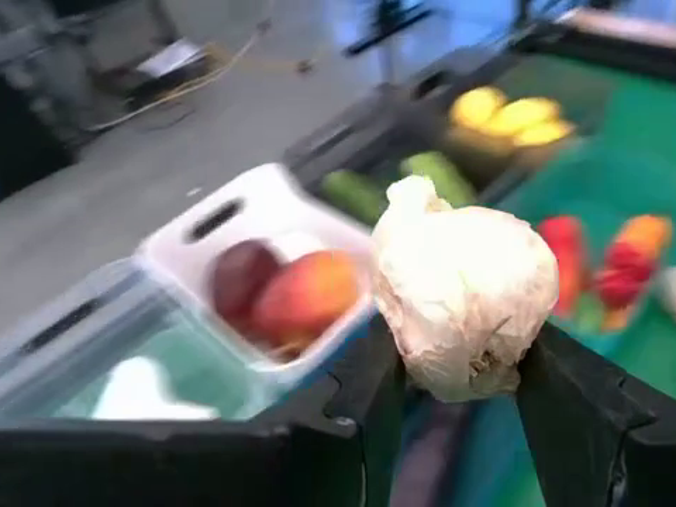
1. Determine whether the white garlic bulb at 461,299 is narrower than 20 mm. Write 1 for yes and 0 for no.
0
